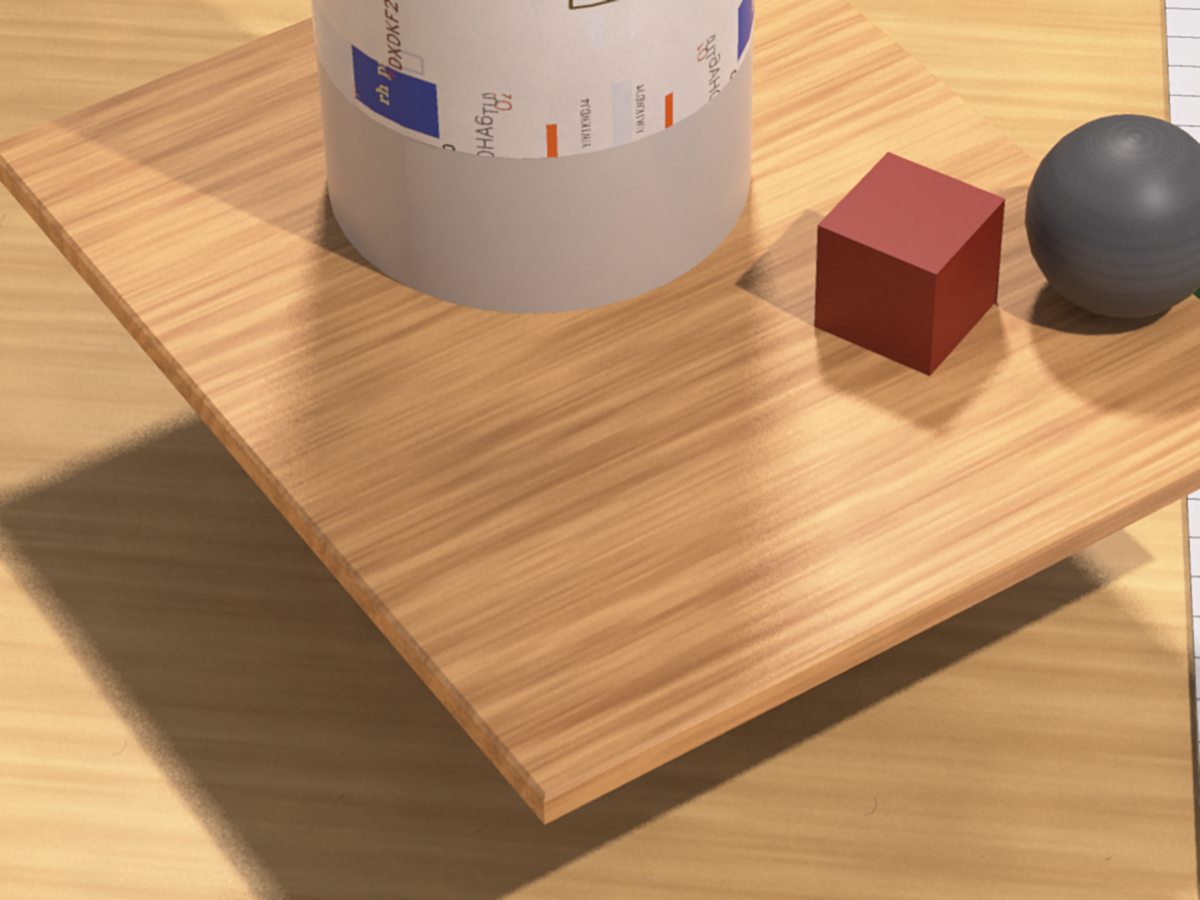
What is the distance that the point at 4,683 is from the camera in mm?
750

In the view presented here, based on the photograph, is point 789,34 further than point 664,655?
Yes

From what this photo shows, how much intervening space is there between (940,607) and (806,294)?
3.40 inches

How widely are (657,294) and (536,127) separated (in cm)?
5.3

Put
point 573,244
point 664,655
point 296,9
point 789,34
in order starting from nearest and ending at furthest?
point 664,655 < point 573,244 < point 789,34 < point 296,9

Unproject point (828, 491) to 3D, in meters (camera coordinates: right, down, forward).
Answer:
(0.043, 0.008, 0.686)

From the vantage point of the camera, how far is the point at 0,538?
78.0 centimetres

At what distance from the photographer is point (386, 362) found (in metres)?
0.71

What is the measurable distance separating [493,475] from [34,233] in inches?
8.07

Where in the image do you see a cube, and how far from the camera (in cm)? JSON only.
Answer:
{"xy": [908, 263], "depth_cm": 69.2}

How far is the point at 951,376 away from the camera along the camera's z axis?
27.87 inches

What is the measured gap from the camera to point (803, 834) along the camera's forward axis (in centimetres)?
71.7

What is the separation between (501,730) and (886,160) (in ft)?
0.48

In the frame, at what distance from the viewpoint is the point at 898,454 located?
0.69 meters

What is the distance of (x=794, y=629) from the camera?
0.66 m

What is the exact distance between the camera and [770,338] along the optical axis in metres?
0.72

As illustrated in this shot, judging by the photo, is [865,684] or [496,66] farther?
[865,684]

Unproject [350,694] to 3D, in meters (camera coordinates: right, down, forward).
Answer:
(-0.051, 0.050, 0.746)
